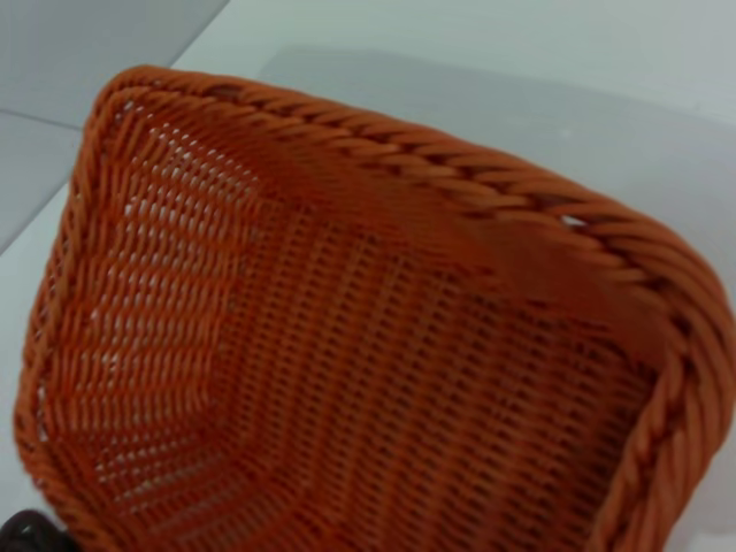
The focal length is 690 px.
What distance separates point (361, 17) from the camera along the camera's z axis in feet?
1.17

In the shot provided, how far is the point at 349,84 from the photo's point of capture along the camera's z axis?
348 millimetres

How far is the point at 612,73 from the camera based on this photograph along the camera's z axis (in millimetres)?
289

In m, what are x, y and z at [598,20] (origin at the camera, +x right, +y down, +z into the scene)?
(0.095, -0.110, 0.299)

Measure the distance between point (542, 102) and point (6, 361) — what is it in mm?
354

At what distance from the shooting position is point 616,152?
10.86 inches

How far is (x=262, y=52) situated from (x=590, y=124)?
0.19 metres

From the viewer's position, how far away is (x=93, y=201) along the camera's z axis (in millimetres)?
308

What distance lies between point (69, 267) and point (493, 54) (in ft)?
0.70

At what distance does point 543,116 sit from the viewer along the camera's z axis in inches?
11.62

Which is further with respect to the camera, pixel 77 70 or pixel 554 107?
pixel 77 70

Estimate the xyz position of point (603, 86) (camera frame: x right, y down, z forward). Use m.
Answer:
(0.093, -0.078, 0.288)

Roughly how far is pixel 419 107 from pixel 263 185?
0.08 meters

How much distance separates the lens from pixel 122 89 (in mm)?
293

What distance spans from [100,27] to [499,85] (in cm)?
23.9

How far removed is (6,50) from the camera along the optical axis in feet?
1.33

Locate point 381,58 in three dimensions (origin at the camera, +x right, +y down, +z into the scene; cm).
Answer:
(0.3, -10.8, 34.4)

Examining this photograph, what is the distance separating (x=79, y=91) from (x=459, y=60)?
235mm

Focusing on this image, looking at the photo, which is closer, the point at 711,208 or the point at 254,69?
the point at 711,208

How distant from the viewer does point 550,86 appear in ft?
0.98

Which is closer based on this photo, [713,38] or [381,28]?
[713,38]
